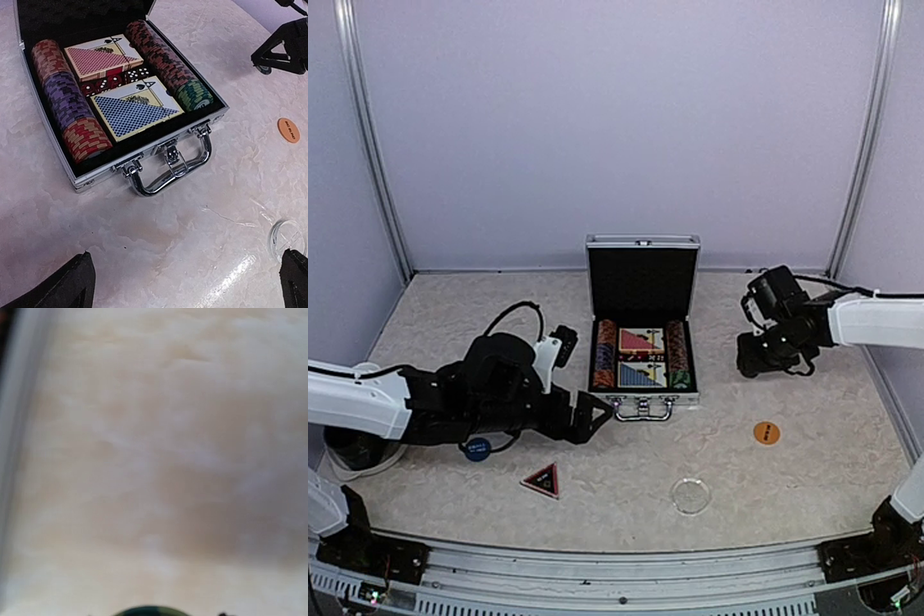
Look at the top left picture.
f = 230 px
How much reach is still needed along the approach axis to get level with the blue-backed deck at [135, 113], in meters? Around 0.172 m to go.
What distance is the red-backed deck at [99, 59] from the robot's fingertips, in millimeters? The red-backed deck at [99, 59] is 260 mm away.
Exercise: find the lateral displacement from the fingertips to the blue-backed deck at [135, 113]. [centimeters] 5.3 cm to the left, roughly.
